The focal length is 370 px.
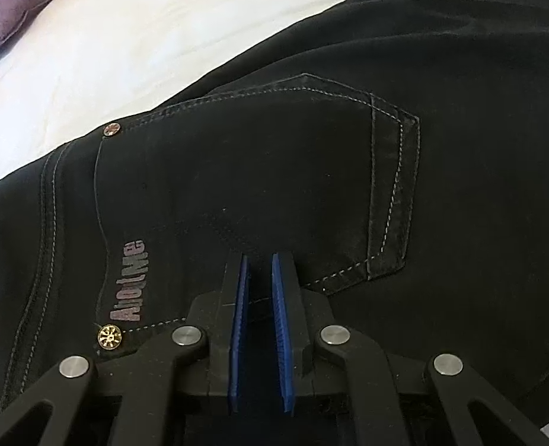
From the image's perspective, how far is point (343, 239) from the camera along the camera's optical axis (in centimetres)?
13.0

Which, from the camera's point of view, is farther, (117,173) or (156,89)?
(156,89)

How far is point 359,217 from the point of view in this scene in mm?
131

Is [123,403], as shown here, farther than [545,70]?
No

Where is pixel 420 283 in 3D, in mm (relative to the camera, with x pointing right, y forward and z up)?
(50, 118, -22)

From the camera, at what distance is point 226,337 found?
8.5 centimetres

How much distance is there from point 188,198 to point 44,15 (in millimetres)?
745

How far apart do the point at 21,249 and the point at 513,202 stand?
224 millimetres

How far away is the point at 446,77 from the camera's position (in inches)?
5.91

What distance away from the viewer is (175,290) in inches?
5.17

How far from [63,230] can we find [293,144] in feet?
0.377

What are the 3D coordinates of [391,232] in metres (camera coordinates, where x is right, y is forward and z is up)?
(0.042, 0.127, -0.004)

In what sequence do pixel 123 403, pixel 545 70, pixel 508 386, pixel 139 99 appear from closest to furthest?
pixel 123 403 < pixel 508 386 < pixel 545 70 < pixel 139 99

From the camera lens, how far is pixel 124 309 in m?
0.132

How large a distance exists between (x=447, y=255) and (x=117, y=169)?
148mm

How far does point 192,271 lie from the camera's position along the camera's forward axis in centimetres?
13.4

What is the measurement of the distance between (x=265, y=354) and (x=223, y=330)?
3.4 cm

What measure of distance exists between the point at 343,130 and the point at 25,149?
0.302 meters

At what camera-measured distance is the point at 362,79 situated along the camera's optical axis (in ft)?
0.520

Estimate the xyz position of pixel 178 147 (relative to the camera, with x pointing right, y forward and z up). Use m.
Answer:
(-0.043, 0.157, 0.033)

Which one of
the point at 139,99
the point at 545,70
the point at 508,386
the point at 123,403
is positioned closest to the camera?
the point at 123,403

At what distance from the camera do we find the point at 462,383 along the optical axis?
0.065m

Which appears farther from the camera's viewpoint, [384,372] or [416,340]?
[416,340]
